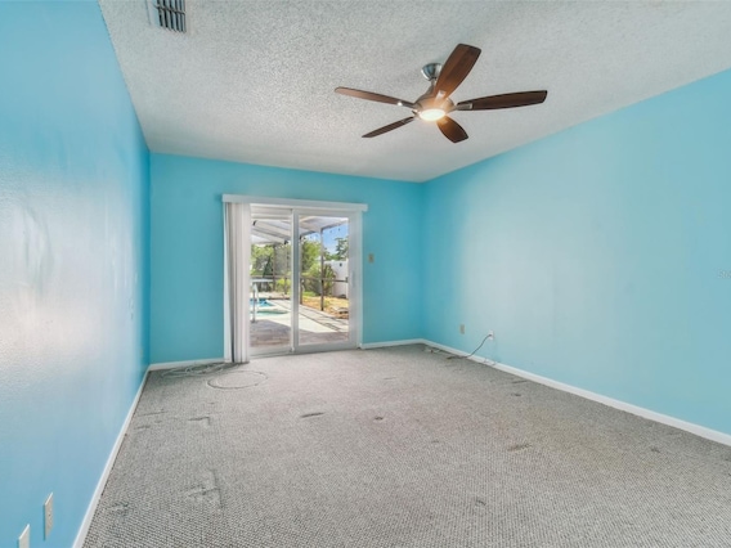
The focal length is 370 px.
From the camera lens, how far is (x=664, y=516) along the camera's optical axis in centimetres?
186

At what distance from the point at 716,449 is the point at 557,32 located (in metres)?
2.84

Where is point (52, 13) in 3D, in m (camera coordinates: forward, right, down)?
(1.24, -1.08, -0.90)

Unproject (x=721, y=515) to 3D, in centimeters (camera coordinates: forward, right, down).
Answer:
(188, 173, 118)

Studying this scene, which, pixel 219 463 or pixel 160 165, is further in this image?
pixel 160 165

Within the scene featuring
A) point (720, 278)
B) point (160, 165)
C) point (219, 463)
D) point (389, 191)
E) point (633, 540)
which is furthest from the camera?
point (389, 191)

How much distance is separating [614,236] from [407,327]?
3.10 metres

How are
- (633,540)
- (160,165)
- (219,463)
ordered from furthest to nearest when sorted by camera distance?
(160,165)
(219,463)
(633,540)

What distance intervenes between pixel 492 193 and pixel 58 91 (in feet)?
13.8

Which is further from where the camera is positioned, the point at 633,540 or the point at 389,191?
the point at 389,191

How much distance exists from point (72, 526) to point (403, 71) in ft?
9.84

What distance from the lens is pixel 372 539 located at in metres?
1.64

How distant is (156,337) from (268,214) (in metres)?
2.06

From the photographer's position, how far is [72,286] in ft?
4.72

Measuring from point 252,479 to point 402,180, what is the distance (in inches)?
180

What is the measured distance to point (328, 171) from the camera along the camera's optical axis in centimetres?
511

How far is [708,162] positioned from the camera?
2.72 meters

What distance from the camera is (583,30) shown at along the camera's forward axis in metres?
2.17

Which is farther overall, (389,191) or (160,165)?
(389,191)

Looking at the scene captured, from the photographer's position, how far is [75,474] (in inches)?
58.0

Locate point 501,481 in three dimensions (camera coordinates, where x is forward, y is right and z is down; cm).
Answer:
(212, 76, 117)

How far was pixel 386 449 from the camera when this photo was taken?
96.1 inches

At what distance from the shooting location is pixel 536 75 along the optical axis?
2642mm
